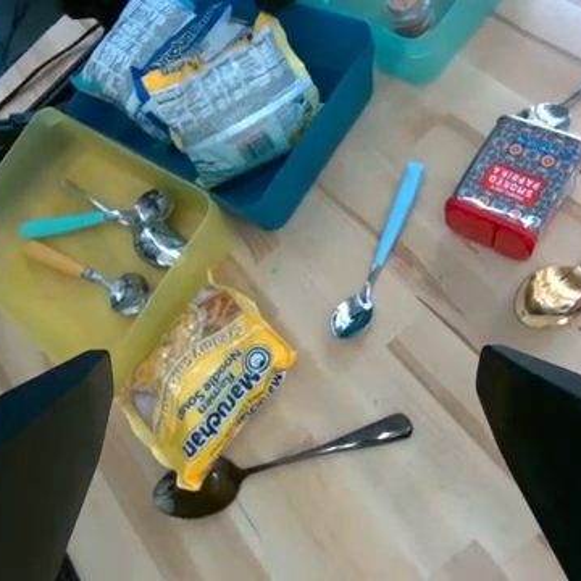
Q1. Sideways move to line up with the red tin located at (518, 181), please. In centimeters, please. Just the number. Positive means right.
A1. 16.8

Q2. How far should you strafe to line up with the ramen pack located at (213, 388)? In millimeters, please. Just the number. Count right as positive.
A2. -45

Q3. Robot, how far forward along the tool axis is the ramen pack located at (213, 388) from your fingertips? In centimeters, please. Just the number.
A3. 24.6

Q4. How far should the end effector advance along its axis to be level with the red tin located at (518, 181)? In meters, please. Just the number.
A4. 0.266

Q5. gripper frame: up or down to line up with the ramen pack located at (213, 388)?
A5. down

